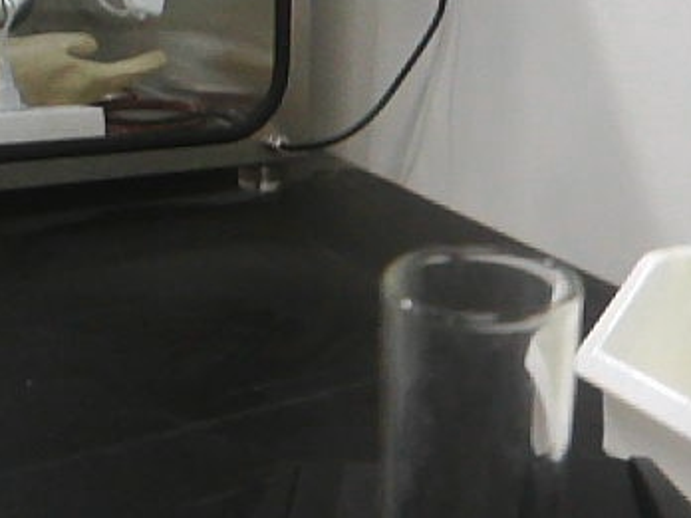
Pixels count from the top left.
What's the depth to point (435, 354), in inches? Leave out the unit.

3.7

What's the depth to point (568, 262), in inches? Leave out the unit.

33.2

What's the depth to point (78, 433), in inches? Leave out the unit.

22.4

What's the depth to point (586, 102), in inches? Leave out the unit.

32.0

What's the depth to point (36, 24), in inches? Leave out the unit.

35.1

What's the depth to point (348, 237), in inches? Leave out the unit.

36.6

